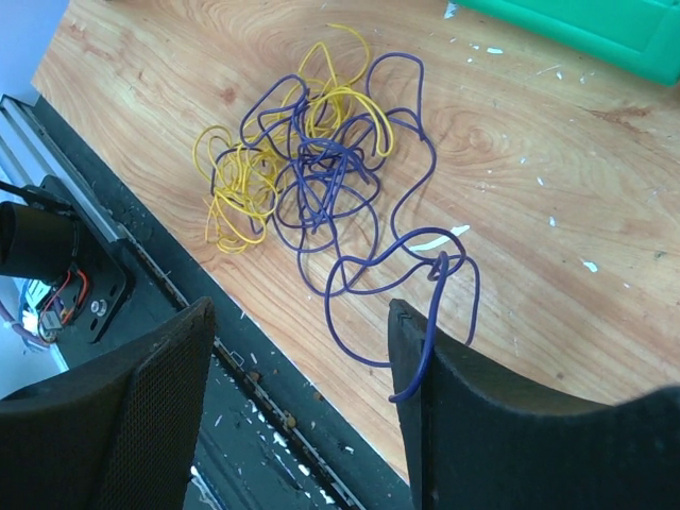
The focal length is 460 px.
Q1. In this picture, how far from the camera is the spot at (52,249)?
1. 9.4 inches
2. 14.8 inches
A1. 2

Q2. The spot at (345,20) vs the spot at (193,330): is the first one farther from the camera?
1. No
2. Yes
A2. 2

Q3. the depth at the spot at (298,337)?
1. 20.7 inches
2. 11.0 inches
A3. 2

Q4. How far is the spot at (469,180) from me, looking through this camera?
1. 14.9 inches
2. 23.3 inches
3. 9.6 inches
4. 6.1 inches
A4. 3

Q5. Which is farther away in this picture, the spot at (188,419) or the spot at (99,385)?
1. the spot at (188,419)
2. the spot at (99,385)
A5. 1

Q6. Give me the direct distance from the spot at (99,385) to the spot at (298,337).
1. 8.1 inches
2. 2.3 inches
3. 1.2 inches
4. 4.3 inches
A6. 1

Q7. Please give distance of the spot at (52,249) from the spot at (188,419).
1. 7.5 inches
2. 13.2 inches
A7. 2

